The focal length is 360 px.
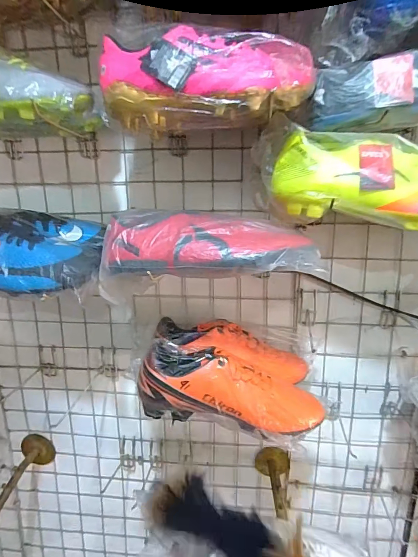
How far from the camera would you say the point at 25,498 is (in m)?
0.81

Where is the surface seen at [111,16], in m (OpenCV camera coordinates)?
(-0.150, -0.402, 0.546)

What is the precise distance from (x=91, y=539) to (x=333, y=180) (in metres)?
0.93

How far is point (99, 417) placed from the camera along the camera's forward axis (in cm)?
73.6

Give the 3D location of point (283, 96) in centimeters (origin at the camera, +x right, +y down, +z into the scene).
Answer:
(8.2, -19.9, 38.9)

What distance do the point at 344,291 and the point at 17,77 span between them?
1.873 feet

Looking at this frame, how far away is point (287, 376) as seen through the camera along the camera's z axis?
57.8 cm

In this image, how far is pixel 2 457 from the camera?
2.529 ft

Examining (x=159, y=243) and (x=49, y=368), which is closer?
(x=159, y=243)

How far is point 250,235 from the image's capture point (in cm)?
44.8

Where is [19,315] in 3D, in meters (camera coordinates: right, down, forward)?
(-0.372, 0.072, 0.697)

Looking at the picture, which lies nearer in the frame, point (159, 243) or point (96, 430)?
point (159, 243)

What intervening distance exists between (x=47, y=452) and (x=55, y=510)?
0.15 m

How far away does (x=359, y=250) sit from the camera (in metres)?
0.61

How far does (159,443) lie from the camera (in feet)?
2.44

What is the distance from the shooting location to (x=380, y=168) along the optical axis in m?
0.40

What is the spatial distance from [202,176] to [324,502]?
0.70 meters

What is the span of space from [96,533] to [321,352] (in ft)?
2.20

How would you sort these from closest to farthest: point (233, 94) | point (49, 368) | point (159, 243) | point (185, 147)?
1. point (233, 94)
2. point (159, 243)
3. point (185, 147)
4. point (49, 368)

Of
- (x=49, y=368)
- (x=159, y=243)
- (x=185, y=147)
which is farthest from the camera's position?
(x=49, y=368)

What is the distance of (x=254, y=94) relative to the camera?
39.1 centimetres

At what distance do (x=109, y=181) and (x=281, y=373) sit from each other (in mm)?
438

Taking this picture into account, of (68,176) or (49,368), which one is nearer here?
(68,176)
